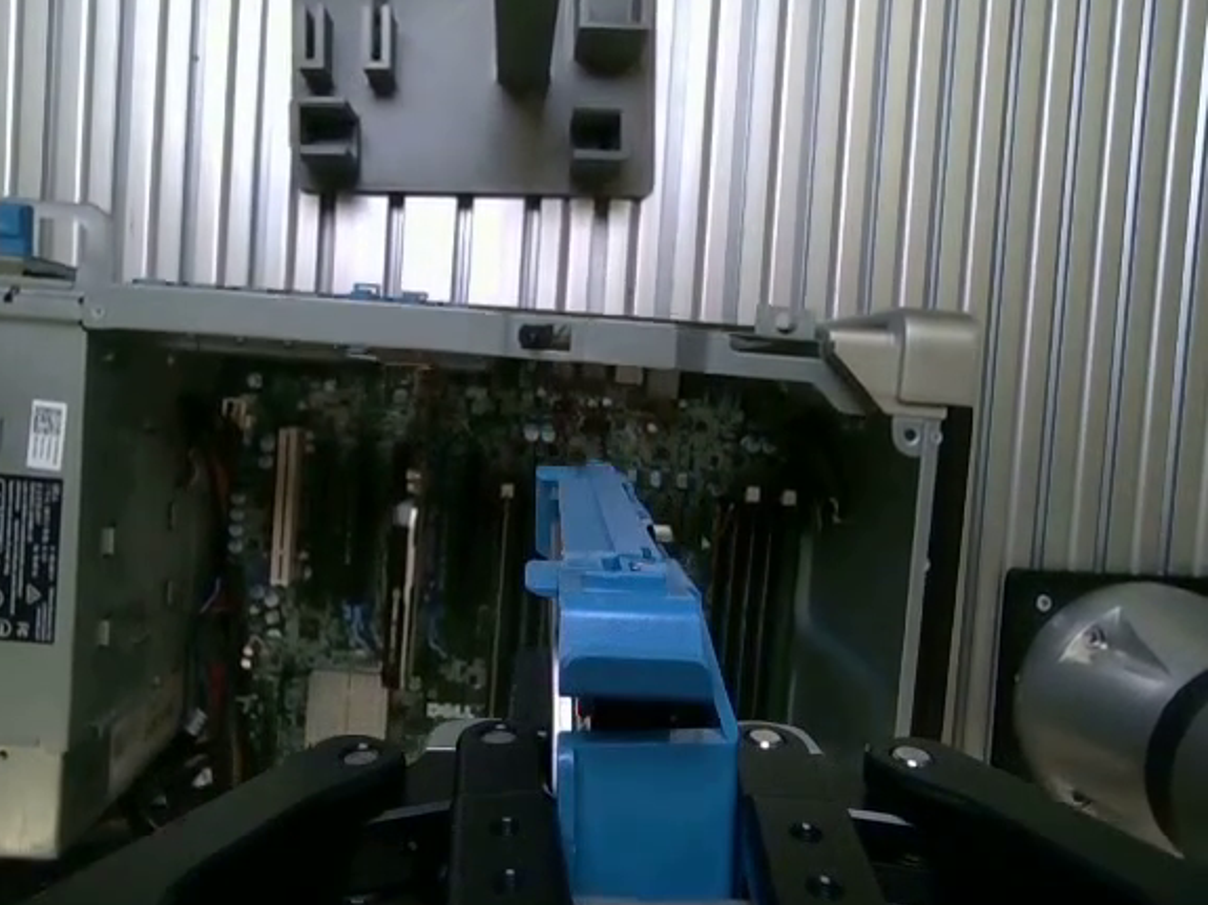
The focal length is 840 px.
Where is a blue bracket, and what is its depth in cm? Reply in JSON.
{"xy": [646, 798], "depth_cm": 10.5}
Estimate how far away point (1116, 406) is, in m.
0.496
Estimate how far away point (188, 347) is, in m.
0.391
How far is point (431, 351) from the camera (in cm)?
31.7
